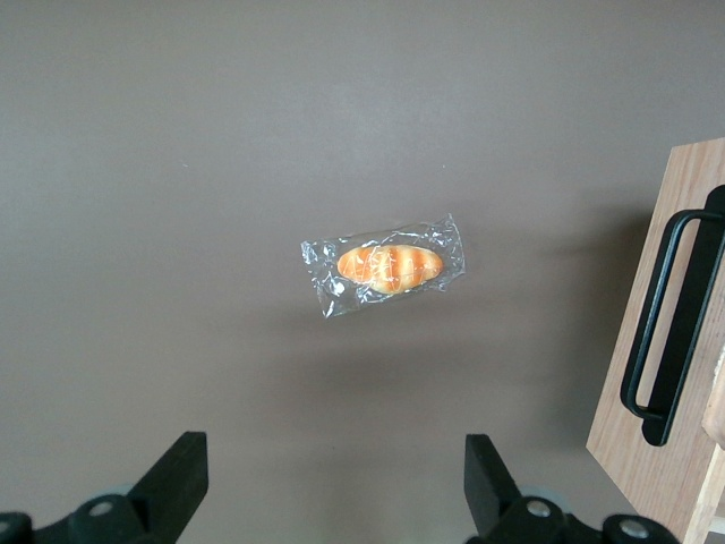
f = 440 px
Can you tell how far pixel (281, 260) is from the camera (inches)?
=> The camera is 23 in from pixel (281, 260).
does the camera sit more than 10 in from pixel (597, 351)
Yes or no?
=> Yes.
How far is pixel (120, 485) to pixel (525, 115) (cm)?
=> It comes to 75 cm.
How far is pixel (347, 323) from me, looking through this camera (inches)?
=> Pixel (347, 323) sits about 23 in away.
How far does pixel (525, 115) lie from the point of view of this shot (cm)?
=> The camera is 54 cm from pixel (525, 115).
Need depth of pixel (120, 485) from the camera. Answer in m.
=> Around 0.63 m.
